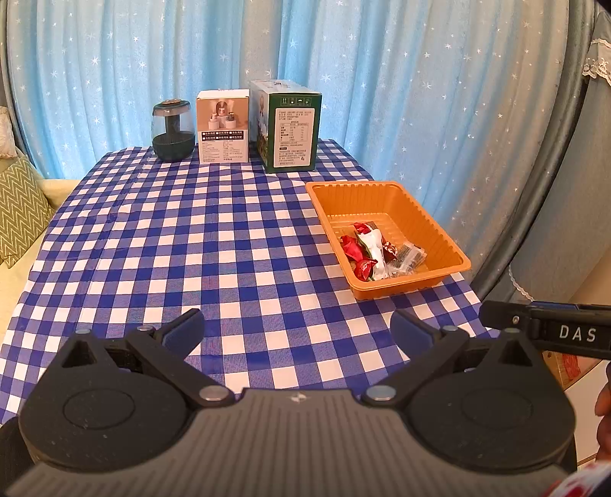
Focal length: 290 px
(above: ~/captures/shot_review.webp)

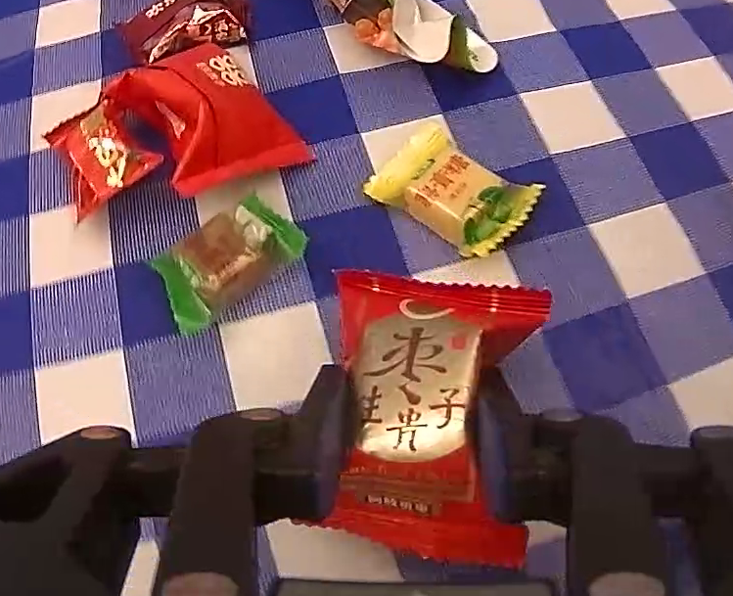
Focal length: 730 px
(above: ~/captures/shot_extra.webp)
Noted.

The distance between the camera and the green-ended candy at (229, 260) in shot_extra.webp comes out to 0.194 metres.
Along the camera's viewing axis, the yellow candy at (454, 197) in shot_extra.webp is 0.205 metres out.
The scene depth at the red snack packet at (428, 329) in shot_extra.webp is 0.147 metres.
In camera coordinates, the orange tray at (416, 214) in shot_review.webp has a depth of 0.516 metres.
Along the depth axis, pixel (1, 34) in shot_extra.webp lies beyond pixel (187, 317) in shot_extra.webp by 0.073 metres.
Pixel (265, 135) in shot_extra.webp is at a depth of 0.220 metres.
